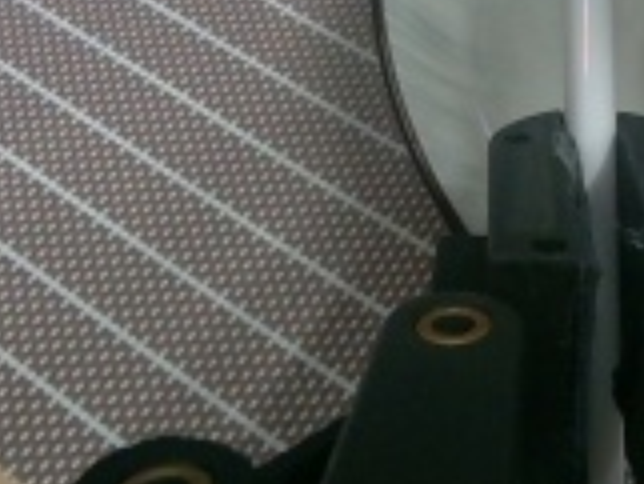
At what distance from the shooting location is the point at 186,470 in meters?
0.065

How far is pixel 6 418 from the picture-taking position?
0.487 ft

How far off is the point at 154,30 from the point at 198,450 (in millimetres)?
120

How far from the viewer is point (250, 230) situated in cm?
15.2

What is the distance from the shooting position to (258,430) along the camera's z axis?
14.0 cm

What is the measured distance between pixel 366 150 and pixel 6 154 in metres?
0.063

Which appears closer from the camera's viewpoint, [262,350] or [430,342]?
[430,342]

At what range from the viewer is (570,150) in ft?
0.315

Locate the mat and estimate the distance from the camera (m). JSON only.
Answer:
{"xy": [238, 14], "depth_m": 0.170}

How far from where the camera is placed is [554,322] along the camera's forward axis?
0.078 metres

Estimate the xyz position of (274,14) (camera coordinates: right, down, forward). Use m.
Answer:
(-0.009, -0.044, 0.168)

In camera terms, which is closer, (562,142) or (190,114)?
(562,142)

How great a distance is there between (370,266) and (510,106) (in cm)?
3.5

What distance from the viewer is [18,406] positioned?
0.489ft

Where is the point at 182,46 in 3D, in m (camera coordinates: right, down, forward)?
(-0.025, -0.037, 0.169)

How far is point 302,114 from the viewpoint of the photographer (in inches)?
6.26

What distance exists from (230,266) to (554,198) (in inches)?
2.95

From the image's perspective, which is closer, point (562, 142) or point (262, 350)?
point (562, 142)
